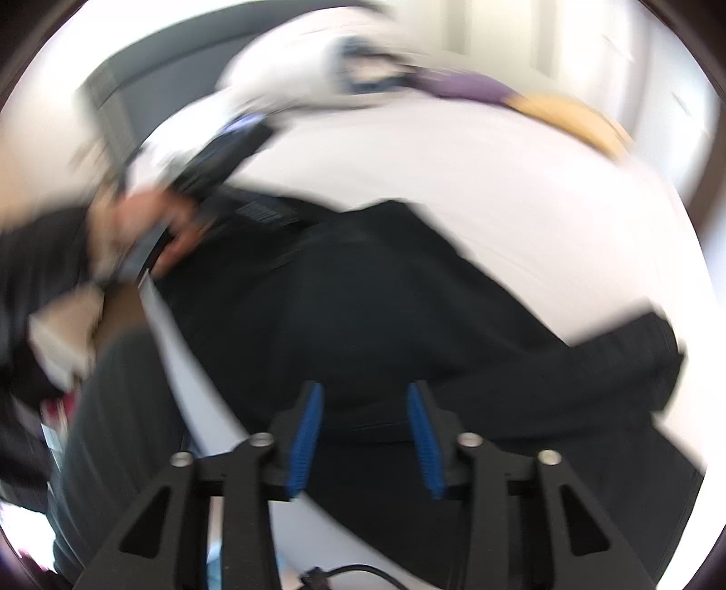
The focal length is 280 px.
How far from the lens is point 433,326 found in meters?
0.211

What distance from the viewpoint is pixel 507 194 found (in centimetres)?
35.8

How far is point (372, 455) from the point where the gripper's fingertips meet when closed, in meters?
0.074

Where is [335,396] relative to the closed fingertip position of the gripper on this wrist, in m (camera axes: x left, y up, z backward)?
(0.021, -0.025, -0.067)

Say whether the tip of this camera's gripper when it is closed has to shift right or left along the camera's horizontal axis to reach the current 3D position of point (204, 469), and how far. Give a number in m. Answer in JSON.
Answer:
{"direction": "left", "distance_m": 0.049}

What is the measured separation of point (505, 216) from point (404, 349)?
10.28 inches

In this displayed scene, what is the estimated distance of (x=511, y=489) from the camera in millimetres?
61

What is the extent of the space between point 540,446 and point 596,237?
0.339 m

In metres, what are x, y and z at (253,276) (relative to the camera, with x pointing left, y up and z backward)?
(0.111, 0.036, -0.265)

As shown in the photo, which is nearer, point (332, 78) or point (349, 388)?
point (349, 388)

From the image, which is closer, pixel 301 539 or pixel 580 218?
pixel 301 539

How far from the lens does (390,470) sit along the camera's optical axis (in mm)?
163

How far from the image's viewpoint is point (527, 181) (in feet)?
1.240

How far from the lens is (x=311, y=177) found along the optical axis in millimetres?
413

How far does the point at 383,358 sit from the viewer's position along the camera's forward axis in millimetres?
204

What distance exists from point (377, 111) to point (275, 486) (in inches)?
32.44

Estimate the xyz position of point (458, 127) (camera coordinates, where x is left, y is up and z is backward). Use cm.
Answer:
(-22.6, 43.4, -52.1)

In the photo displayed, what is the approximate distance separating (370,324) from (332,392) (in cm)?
6.0

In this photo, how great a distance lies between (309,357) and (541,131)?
847 millimetres

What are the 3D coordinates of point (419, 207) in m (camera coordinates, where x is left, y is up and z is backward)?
(-0.075, 0.139, -0.345)

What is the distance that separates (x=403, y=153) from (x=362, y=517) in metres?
0.521

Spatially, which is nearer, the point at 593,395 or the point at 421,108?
the point at 593,395

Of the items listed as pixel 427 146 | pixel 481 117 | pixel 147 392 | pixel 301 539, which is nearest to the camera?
pixel 301 539

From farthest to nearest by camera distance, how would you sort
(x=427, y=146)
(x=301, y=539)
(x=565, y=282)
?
(x=427, y=146) > (x=565, y=282) > (x=301, y=539)

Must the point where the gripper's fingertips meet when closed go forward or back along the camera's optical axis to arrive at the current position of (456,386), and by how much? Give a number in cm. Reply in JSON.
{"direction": "forward", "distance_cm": 5.6}

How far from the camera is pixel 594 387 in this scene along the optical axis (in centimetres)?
15.8

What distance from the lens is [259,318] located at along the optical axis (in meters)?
0.237
